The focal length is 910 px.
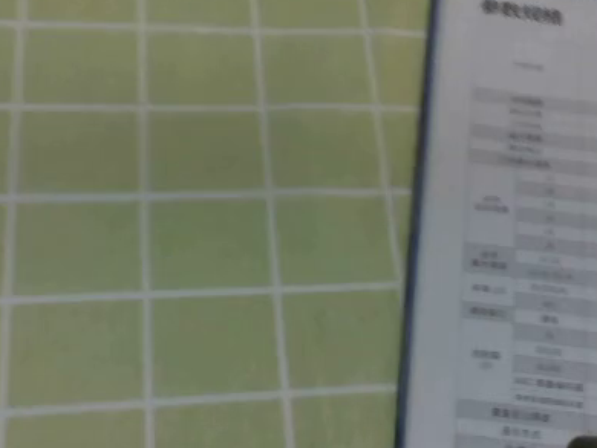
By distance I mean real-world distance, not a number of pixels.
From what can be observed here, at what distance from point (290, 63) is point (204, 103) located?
44mm

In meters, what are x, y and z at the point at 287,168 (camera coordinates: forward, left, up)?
(0.374, 0.005, 0.022)

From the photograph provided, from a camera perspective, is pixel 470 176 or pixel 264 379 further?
pixel 470 176

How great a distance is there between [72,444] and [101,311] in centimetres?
5.0

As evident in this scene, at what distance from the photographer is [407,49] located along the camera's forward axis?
0.417m

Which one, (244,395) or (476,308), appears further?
(476,308)

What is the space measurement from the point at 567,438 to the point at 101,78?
9.12 inches

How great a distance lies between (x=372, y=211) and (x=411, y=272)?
30 mm

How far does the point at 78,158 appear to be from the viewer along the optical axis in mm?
361

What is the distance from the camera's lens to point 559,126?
1.340 feet

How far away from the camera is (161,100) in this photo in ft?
1.251

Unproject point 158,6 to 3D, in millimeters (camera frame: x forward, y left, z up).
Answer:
(405, 61, 95)

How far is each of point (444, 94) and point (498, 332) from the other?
11.3cm

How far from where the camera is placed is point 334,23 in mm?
417

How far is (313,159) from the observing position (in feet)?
1.243

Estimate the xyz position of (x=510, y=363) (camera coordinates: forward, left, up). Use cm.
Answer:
(34.7, -8.0, -5.3)

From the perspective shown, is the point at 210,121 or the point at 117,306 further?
the point at 210,121

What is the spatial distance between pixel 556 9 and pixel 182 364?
251mm

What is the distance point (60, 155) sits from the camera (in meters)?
0.360

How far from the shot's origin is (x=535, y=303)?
14.27 inches

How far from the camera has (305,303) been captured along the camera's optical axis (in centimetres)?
34.6
